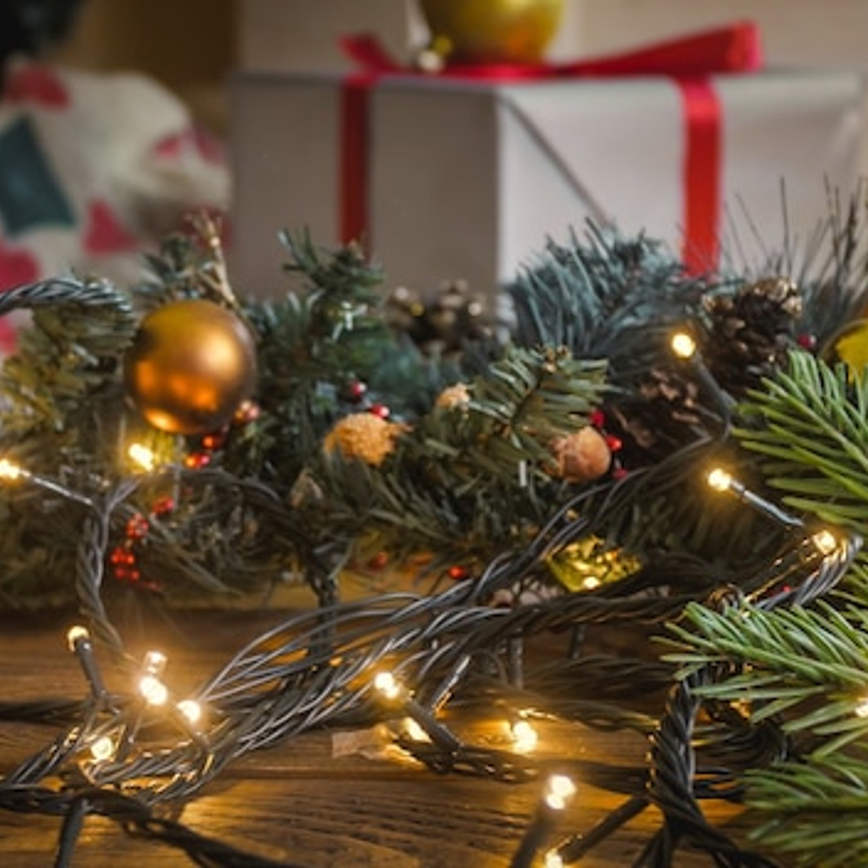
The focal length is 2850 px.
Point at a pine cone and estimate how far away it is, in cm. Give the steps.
Pixel: (750, 331)
Endpoints: (721, 383), (782, 279)
Apparent size = √((782 - 721)² + (383 - 279)²) = 121 px
Physical size ≈ 3.8 cm
Distance = focal length · physical size / apparent size = 2850 · 3.8 / 121 = 89.5 cm
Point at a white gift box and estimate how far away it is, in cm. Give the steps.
Pixel: (526, 166)
Endpoints: (235, 186), (856, 151)
Apparent size = √((856 - 235)² + (186 - 151)²) = 622 px
Physical size ≈ 27.7 cm
Distance = focal length · physical size / apparent size = 2850 · 27.7 / 622 = 126.9 cm
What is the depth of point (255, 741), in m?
0.79
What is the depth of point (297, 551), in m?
0.91
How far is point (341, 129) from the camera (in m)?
1.30
